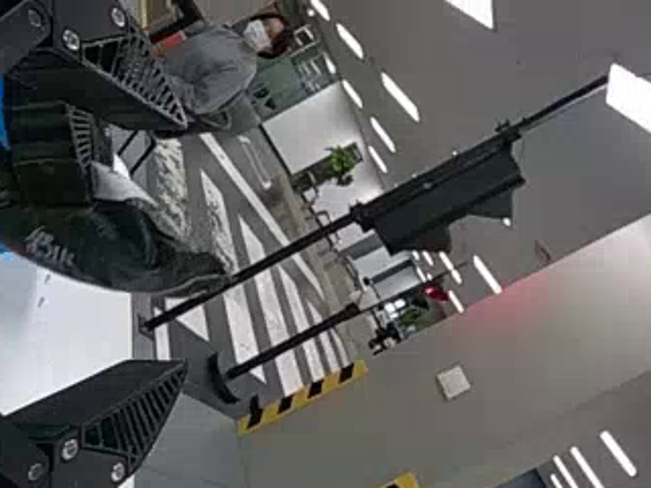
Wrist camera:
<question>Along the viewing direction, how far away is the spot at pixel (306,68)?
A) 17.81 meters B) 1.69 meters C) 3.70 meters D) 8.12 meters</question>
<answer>D</answer>
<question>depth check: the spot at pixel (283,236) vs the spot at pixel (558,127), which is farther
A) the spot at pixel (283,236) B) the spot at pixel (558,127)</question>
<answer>A</answer>
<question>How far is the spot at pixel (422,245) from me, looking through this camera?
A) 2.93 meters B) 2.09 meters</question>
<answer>B</answer>
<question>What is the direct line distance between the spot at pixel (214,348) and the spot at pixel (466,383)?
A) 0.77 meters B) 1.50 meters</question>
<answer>B</answer>
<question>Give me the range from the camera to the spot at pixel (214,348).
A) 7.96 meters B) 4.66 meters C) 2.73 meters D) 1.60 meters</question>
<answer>C</answer>
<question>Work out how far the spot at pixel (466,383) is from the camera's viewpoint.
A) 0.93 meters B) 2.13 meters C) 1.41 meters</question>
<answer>B</answer>
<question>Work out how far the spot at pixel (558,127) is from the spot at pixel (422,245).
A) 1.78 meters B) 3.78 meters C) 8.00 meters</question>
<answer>A</answer>
